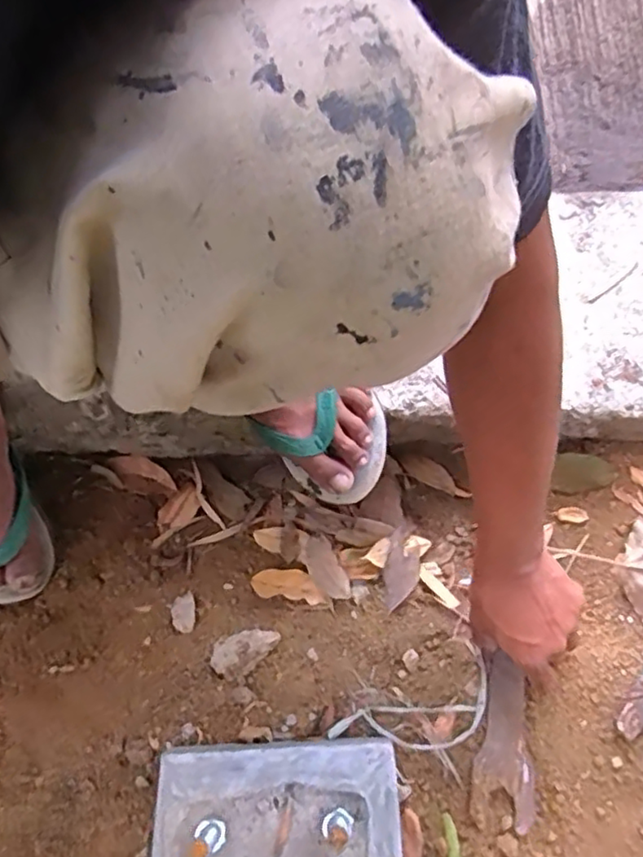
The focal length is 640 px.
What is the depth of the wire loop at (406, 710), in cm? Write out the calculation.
Edges: (326, 738), (485, 665)
Real size: about 16.1 cm
Apparent size = sqrt((485 - 326)^2 + (738 - 665)^2) = 175 px
Distance from the camera = focal length * real size / apparent size = 640 * 16.1 / 175 = 58.9 cm
